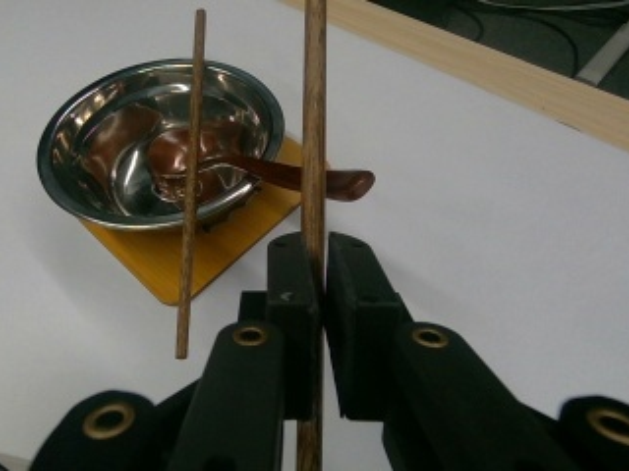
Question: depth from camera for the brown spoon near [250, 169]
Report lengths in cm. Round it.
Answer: 21 cm

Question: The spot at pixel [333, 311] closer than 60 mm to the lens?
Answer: No

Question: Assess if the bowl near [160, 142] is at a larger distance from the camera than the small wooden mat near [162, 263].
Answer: Yes

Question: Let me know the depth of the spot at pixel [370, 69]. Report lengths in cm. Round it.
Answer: 36 cm

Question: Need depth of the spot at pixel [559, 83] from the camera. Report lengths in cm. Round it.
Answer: 39 cm

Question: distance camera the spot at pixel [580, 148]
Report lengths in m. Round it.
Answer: 0.31 m

